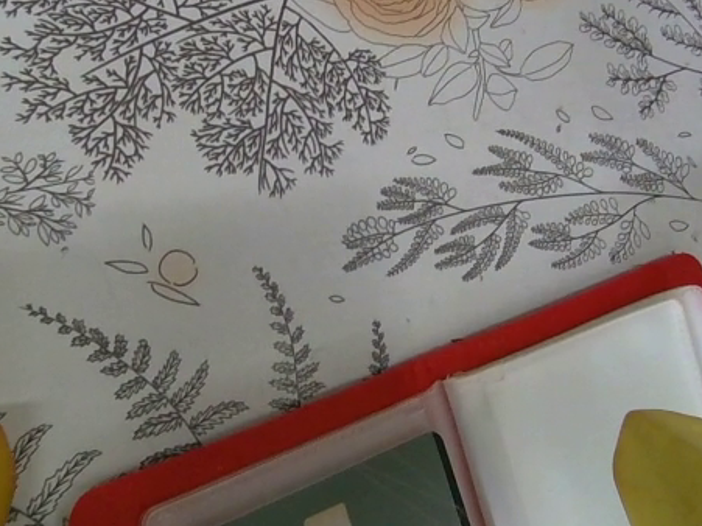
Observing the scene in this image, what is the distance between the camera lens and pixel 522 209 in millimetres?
151

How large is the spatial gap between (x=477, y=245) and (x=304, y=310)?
0.045 meters

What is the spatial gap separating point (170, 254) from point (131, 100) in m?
0.033

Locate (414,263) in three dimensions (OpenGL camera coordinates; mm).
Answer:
(14, 0, -138)

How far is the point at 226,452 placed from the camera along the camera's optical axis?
0.376 ft

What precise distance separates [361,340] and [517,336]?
37 millimetres

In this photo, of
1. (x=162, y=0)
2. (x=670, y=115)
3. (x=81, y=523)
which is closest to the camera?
(x=81, y=523)

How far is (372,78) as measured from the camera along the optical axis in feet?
0.460

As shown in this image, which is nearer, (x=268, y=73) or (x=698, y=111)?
(x=268, y=73)

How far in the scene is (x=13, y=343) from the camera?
0.104 meters

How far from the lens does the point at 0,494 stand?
0.295 ft

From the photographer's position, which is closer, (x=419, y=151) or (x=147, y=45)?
(x=147, y=45)

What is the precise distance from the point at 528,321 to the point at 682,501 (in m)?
0.063

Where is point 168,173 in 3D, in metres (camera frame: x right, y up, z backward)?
(-0.037, 0.018, -0.119)

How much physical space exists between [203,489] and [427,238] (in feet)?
0.232

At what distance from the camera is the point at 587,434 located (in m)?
0.146

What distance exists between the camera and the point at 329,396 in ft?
0.410

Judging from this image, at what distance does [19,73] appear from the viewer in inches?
4.34

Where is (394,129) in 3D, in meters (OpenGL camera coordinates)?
(0.010, 0.031, -0.141)

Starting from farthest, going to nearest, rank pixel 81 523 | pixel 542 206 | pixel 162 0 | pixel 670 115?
pixel 670 115, pixel 542 206, pixel 162 0, pixel 81 523

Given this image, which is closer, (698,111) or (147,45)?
(147,45)

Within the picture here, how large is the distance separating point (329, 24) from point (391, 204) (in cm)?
4.5

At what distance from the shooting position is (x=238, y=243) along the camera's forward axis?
123 mm
